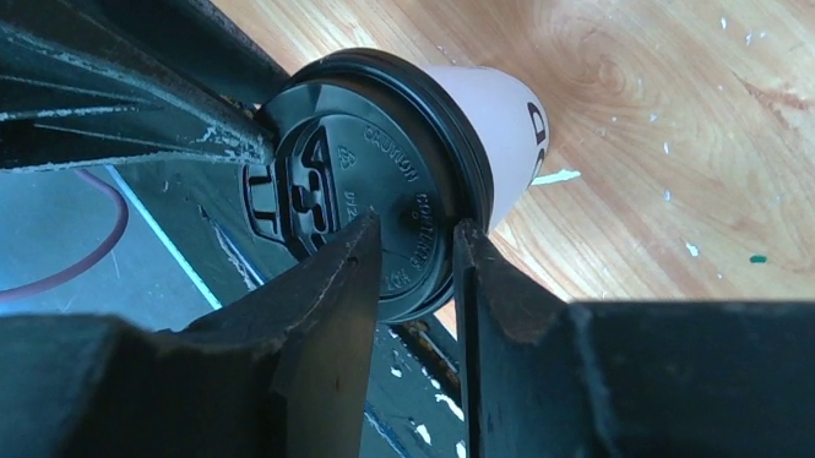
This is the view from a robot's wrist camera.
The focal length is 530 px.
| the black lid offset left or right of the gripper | left: 1.0 cm |
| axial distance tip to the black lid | 1.4 cm |
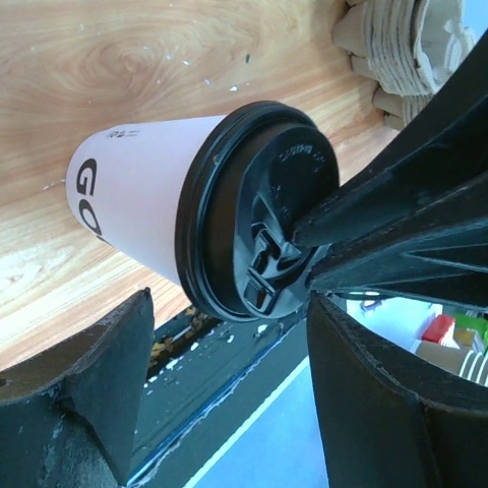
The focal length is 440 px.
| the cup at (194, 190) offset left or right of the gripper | left: 1.2 cm |
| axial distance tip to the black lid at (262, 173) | 3.9 cm |
